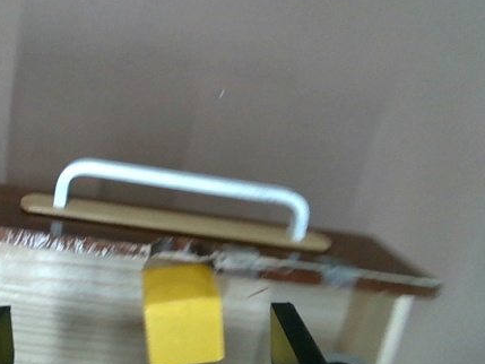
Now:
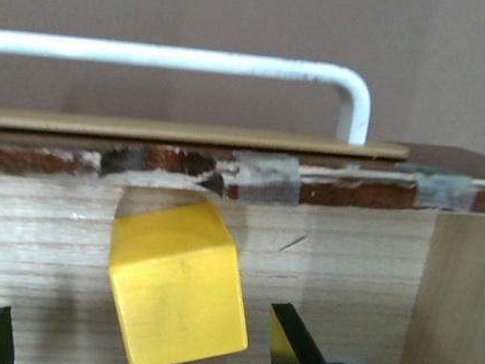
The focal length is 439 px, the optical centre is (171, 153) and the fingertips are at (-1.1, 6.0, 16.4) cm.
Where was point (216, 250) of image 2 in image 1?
[208, 299]
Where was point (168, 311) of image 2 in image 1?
[177, 333]
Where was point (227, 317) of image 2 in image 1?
[212, 340]
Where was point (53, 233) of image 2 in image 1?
[102, 276]
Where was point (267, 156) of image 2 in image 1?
[242, 249]
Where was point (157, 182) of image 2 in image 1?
[176, 256]
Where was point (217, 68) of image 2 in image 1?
[217, 191]
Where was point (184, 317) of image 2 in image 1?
[186, 338]
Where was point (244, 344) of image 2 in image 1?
[221, 357]
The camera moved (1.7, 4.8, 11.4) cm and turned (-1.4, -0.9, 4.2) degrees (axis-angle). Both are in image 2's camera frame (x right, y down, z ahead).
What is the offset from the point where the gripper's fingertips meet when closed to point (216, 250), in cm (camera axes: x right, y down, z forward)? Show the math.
In image 1: (208, 299)
Lens distortion: small, but the parallax is too slight for a reliable depth
Estimated depth ≈ 16.3 cm
Right of the camera = (x - centre x) * depth / focal length = (216 - 171) * 16.3 / 439 = 1.7 cm
Down from the camera = (y - centre y) * depth / focal length = (250 - 153) * 16.3 / 439 = 3.6 cm
From the fingertips = (right, down, depth) - fingertips = (1.7, 3.6, 16.3) - (-1.1, 6.0, 16.4) = (2.8, -2.4, -0.1) cm
Would closing now pinch that exact spot? no
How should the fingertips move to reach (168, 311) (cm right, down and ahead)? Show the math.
In image 1: (177, 333)
Lens distortion: small
Corrected for the turn = (177, 333) rotated by (1.4, 0.9, -4.2) degrees = (196, 320)
Shift in x = 196 - 168 = 28 px
Pixels from centre = 196 - 171 = 25 px
Depth = (focal length * move right - pixels from centre * move ahead) / shift = (439 * 1.7 - 25 * 11.4) / 28 = (746.3 - 285) / 28 = 461.3 / 28 = 16.5 cm
Right of the camera = (x - centre x) * depth / focal length = (168 - 171) * 16.5 / 439 = -0.1 cm
Down from the camera = (y - centre y) * depth / focal length = (311 - 153) * 16.5 / 439 = 5.9 cm
From the fingertips = (right, down, depth) - fingertips = (-0.1, 5.9, 16.5) - (-1.1, 6.0, 16.4) = (1.0, -0.1, 0.1) cm
Would closing now pinch that exact spot? yes
